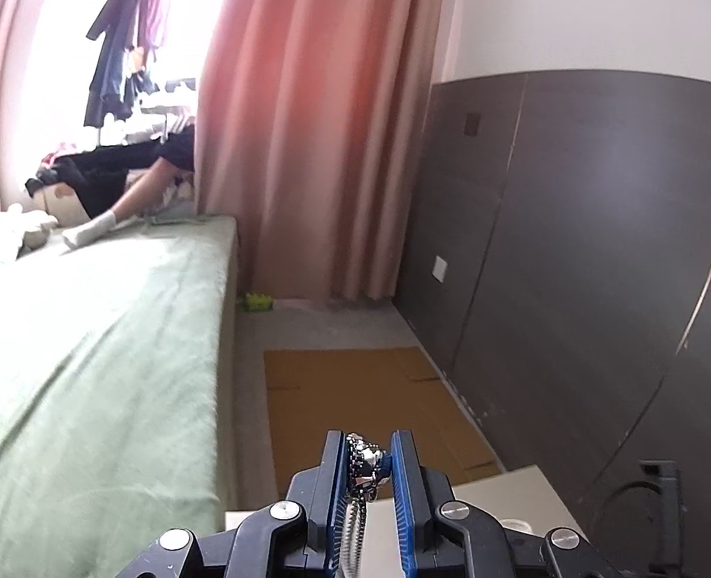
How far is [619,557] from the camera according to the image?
48.5 centimetres

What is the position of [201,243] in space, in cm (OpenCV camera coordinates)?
(-52.2, -16.8, 115.7)

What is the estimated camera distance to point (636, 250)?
617mm

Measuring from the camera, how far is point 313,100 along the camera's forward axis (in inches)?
54.19

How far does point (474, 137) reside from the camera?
122.6 centimetres

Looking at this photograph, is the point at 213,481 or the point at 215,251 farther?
the point at 215,251

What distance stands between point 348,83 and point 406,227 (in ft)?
2.481

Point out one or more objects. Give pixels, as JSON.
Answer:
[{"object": "silver pendant", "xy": [368, 461]}]

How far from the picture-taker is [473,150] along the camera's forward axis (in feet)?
4.044

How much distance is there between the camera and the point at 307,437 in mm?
1012

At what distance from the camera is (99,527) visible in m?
0.263

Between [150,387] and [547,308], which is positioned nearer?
[150,387]

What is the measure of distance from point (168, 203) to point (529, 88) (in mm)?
1492

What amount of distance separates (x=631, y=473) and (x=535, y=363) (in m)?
0.426

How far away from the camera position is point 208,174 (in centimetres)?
143.3

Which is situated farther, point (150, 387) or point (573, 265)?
point (573, 265)

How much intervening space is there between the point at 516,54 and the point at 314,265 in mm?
1236

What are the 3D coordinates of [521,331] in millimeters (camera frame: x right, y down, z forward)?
(487, 112, 981)
